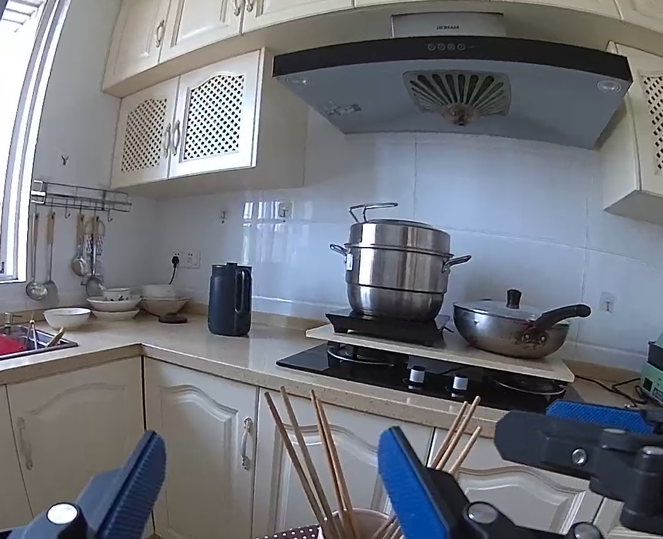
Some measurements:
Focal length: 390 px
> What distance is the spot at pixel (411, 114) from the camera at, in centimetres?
112.3 cm.
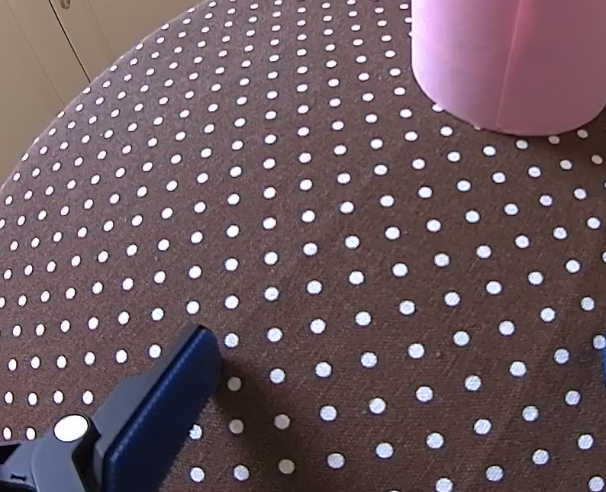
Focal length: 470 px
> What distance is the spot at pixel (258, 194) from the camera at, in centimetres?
15.0 cm.
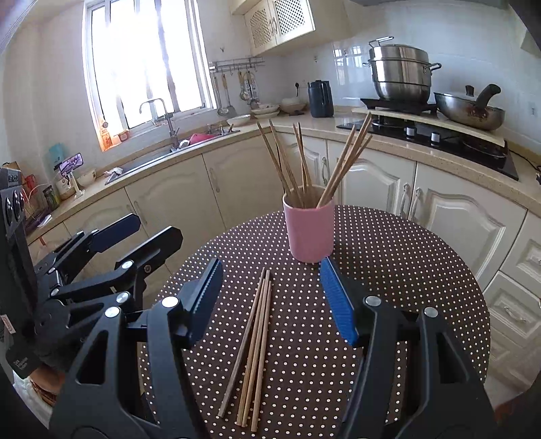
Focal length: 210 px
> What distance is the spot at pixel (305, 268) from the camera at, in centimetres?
36.7 cm.
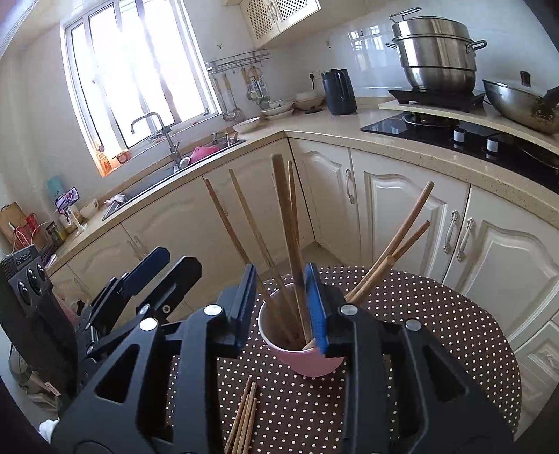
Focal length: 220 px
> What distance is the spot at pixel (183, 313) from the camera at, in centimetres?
107.0 cm.
